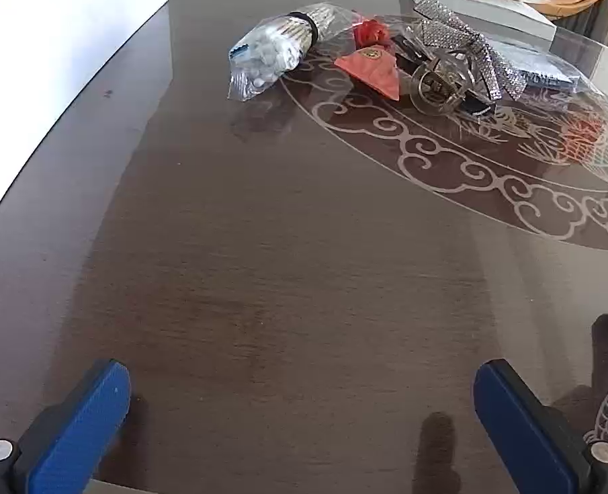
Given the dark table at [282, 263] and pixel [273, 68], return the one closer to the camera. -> the dark table at [282, 263]
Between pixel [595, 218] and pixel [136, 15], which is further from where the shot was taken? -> pixel [136, 15]
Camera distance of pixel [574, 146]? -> 25 cm
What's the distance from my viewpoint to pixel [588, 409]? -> 12 cm
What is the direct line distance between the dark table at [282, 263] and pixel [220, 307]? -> 3 cm
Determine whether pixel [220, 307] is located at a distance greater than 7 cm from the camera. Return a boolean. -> true
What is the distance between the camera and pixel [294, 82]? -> 26 cm
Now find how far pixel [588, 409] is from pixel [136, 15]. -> 41 cm
